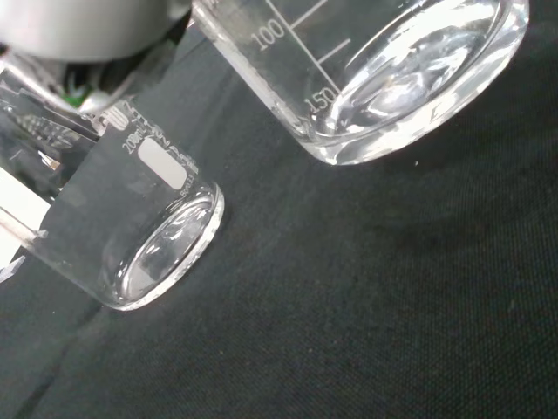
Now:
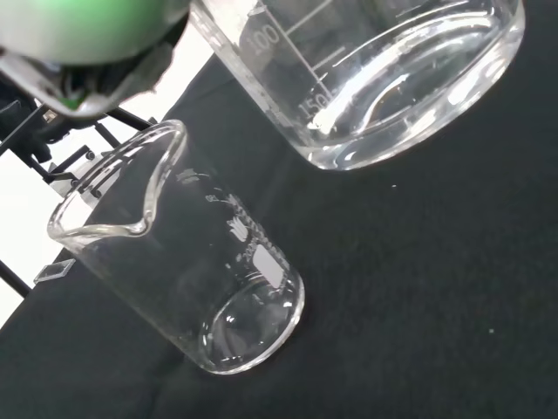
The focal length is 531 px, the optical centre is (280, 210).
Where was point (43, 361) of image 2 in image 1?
out of view
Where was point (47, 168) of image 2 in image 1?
hidden
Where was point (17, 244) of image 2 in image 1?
hidden
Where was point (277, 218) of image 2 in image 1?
[209, 152]
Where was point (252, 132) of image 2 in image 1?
[198, 93]
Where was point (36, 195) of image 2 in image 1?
hidden
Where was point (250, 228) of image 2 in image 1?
[136, 120]
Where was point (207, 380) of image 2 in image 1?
[118, 318]
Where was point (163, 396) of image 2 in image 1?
[73, 349]
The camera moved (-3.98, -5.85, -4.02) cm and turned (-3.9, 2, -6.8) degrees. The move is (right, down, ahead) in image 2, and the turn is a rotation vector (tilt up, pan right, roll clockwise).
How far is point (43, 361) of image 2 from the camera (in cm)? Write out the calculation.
In image 1: out of view, so can't triangulate
Depth ≈ 34.8 cm
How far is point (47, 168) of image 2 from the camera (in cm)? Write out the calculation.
In image 1: hidden, so can't triangulate
Depth ≈ 311.6 cm
